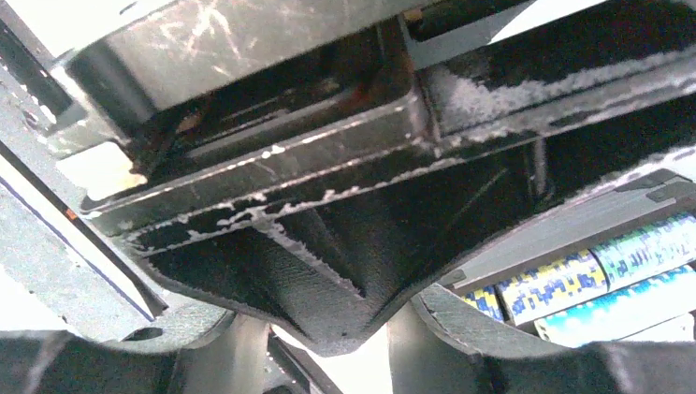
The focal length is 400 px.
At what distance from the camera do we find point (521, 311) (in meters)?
0.286

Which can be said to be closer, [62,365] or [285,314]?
[62,365]

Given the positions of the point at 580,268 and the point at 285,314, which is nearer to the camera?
the point at 285,314

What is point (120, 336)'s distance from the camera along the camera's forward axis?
1.098 ft

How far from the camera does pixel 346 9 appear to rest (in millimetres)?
41

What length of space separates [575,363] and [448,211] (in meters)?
0.042

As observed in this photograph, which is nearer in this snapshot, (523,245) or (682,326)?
(523,245)

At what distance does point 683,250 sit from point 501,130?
310 mm

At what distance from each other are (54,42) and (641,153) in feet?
0.947

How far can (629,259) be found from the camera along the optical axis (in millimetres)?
279

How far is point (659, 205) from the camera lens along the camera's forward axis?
0.275 metres

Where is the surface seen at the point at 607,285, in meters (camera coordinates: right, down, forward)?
(0.179, 0.062, 0.282)

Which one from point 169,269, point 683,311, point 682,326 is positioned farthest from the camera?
point 682,326

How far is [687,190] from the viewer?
276 millimetres

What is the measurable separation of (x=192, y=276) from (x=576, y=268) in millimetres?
285

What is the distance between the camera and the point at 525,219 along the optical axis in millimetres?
64

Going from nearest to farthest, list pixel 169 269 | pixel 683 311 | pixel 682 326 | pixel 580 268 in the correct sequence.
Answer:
1. pixel 169 269
2. pixel 580 268
3. pixel 683 311
4. pixel 682 326

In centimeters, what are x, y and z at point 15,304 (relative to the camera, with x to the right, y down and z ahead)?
(-26.7, 8.6, 30.8)

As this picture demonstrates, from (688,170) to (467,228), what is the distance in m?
0.323

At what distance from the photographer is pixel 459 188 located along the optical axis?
0.071m

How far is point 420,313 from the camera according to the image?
0.084 m

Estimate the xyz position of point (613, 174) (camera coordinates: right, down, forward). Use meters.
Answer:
(0.035, -0.003, 0.055)

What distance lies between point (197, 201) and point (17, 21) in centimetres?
26.1
